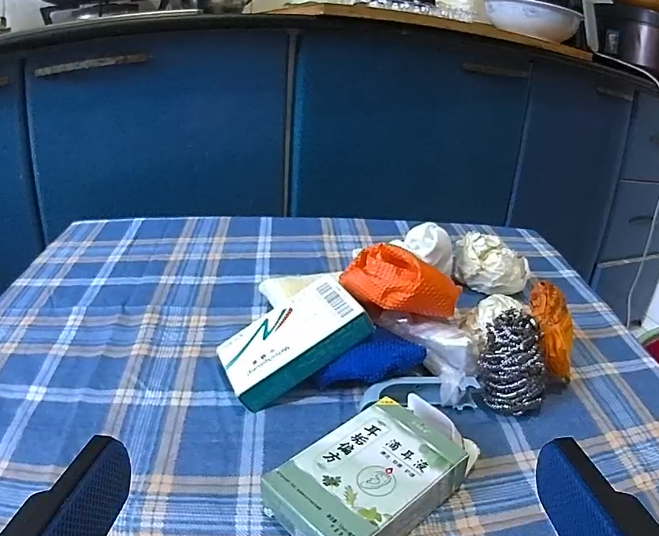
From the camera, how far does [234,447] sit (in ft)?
0.766

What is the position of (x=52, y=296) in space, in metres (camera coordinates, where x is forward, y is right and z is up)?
(0.359, -0.232, -0.021)

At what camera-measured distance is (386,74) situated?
26.33 inches

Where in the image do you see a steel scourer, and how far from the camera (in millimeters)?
(511, 364), 247 millimeters

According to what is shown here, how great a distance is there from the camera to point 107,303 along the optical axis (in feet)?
1.154

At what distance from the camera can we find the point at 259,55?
1.944ft

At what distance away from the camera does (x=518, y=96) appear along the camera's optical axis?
77.4 cm

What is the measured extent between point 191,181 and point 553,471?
0.613 metres

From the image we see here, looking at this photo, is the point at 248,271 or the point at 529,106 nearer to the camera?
the point at 248,271

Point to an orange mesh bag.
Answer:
[400,282]

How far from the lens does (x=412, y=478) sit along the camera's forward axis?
0.623 ft

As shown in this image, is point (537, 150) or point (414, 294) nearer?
point (414, 294)

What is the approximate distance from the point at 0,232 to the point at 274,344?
503mm

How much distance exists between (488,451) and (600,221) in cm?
98.3

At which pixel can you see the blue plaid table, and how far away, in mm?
(161, 360), 294 mm

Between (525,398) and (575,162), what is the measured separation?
824 millimetres

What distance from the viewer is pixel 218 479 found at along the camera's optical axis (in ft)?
0.702

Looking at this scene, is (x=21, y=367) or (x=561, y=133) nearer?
(x=21, y=367)

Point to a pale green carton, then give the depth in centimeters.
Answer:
(365,490), 18.3 centimeters

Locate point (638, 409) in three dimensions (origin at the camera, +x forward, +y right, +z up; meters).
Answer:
(0.258, 0.202, -0.089)

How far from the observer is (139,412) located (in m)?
0.251
